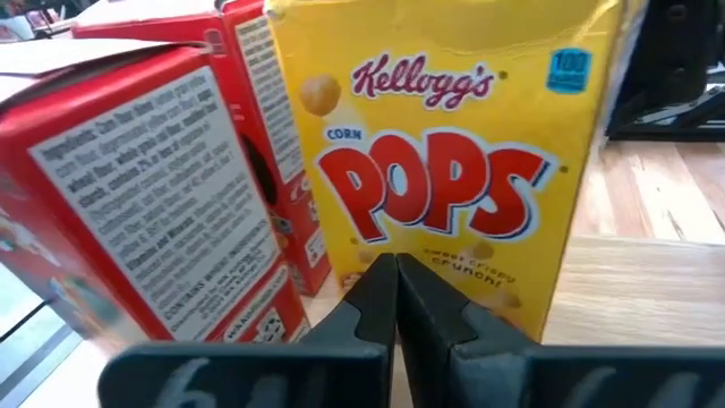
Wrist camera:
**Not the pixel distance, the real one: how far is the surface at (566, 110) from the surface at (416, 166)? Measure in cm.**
4 centimeters

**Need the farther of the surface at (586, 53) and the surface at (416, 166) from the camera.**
the surface at (416, 166)

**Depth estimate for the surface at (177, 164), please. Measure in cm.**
7 centimeters

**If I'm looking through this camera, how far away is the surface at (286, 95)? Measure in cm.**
13 centimeters

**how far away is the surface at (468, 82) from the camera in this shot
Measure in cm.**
8 centimeters

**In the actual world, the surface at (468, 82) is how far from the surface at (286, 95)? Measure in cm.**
7 centimeters

